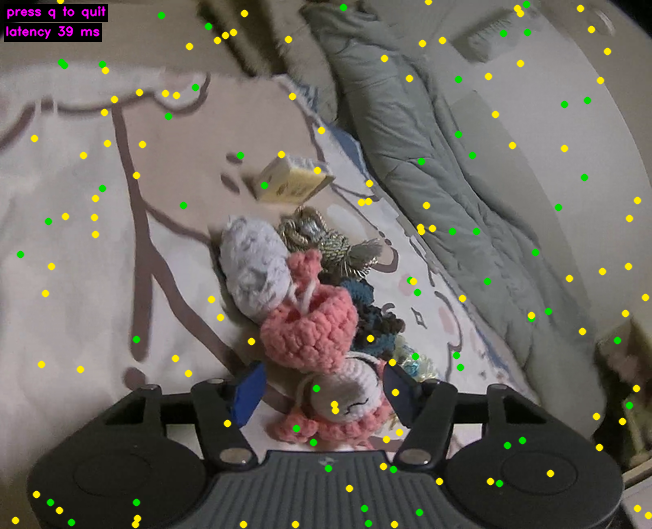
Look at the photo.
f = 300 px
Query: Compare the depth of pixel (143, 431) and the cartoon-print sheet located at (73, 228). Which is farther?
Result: The cartoon-print sheet located at (73, 228).
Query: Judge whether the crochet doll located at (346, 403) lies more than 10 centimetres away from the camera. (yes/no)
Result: Yes.
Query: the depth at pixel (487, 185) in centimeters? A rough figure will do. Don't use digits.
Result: Eighty-seven centimetres.
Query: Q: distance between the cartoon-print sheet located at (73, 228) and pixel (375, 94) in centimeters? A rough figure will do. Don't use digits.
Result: Fifty-seven centimetres.
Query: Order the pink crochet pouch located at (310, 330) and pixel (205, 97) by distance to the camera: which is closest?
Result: The pink crochet pouch located at (310, 330).
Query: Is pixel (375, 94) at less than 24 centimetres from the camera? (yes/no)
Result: No.
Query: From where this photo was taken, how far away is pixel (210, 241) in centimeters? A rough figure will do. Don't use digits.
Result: Twenty centimetres.
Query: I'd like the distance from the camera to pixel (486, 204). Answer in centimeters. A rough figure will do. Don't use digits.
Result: Ninety centimetres.
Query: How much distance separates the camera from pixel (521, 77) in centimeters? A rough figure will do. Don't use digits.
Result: Seventy-three centimetres.
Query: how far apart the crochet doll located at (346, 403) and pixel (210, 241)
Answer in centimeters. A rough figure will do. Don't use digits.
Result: Fourteen centimetres.
